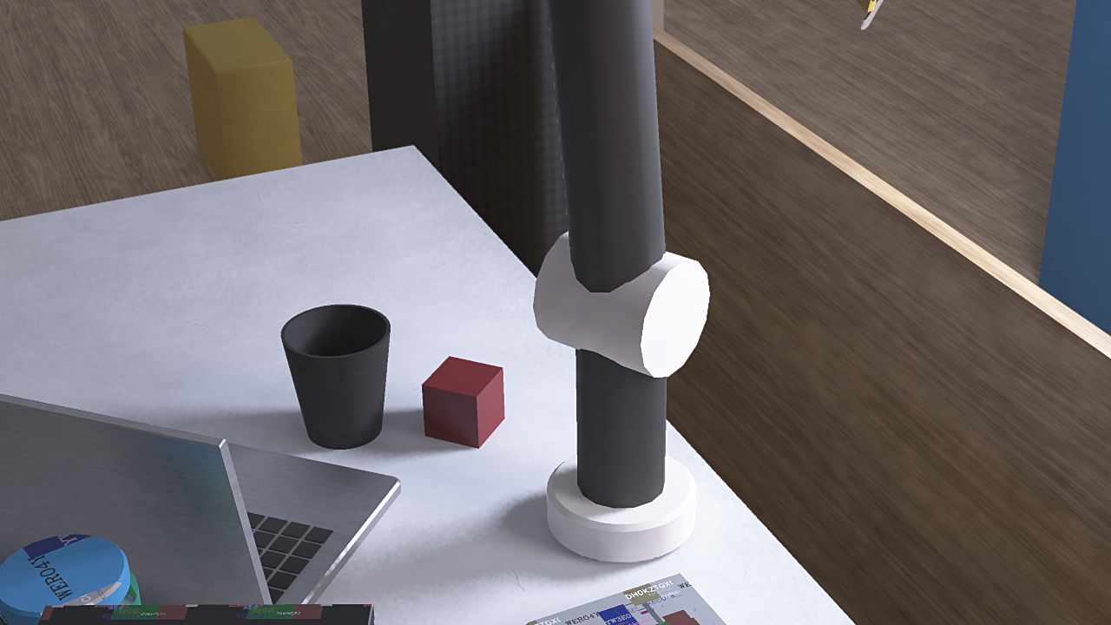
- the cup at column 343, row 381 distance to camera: 1.4 meters
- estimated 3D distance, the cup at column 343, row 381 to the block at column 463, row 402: 0.1 meters
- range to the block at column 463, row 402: 1.4 meters
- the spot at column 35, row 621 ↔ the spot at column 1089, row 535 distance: 0.7 meters
